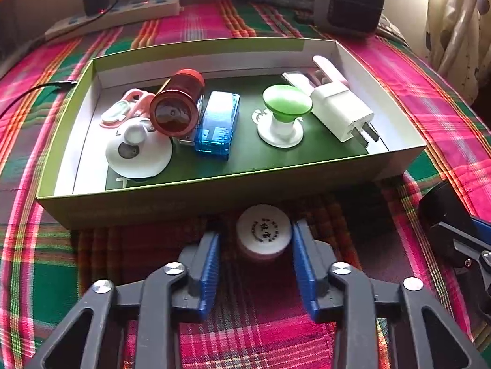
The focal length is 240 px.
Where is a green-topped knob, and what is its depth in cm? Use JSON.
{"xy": [280, 128], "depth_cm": 16.6}
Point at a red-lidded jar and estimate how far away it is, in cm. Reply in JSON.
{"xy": [175, 105], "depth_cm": 13.5}
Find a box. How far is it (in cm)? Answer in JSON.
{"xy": [243, 71], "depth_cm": 22.1}
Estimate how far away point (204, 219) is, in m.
0.130
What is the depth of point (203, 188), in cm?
10.8
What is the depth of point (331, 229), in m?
0.134
